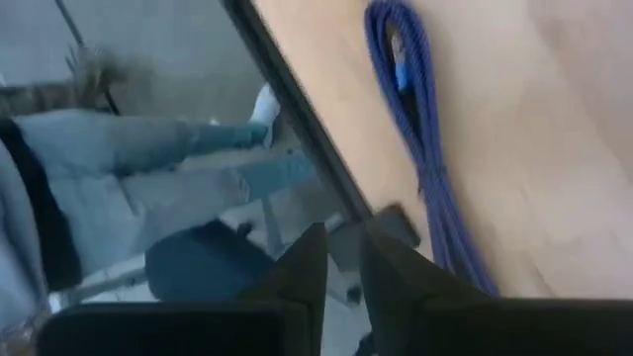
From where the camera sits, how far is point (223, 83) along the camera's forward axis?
4.647ft

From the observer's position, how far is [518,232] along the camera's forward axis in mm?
144

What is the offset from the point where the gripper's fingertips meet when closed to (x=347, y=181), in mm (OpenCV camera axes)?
(9, -18, 79)

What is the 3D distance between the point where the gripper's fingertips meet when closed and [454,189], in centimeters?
7.5

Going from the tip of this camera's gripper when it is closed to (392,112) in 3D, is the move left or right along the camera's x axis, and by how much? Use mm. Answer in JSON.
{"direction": "right", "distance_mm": 26}

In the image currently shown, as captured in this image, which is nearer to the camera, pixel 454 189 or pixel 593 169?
pixel 593 169

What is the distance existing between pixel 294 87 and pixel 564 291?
168mm

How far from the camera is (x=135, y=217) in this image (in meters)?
0.599

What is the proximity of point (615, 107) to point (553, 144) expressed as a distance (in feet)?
0.071

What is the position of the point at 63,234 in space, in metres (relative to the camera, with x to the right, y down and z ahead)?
(-0.399, 0.087, 0.508)

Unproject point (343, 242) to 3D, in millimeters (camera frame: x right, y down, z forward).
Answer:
(18, 37, 192)

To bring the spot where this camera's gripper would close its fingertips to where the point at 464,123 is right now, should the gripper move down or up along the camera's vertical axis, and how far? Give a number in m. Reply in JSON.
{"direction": "up", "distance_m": 0.044}

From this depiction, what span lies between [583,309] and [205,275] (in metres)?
0.967

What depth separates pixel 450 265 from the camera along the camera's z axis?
15.9 cm

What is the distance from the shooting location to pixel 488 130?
138 millimetres

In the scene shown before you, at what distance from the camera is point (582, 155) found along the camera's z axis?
0.122 metres

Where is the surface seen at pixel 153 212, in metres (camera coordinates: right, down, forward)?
(-0.316, 0.062, 0.632)

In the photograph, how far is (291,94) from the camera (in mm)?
191

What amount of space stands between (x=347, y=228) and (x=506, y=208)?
0.082 meters

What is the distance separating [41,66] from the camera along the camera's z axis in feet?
7.510

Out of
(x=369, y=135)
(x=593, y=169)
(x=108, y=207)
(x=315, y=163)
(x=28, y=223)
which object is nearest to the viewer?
(x=593, y=169)

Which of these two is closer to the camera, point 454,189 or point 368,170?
point 454,189

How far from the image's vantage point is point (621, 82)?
0.110 meters

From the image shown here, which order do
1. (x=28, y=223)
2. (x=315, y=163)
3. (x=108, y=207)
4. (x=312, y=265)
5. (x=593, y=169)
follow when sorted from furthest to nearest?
(x=108, y=207) > (x=28, y=223) > (x=315, y=163) > (x=593, y=169) > (x=312, y=265)

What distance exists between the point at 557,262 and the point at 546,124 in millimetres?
61

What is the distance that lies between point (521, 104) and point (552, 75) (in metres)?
0.014

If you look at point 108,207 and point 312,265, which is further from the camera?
point 108,207
